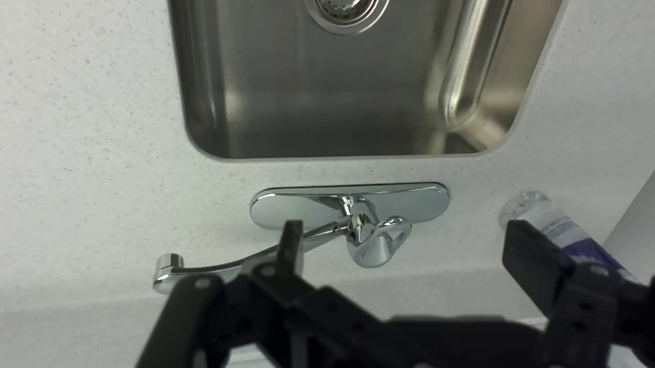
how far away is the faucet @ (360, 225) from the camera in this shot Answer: 41.7 cm.
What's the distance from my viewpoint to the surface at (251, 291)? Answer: 11.1 cm.
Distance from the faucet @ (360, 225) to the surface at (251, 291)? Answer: 31.2 cm.
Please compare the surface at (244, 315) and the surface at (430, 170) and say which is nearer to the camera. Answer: The surface at (244, 315).
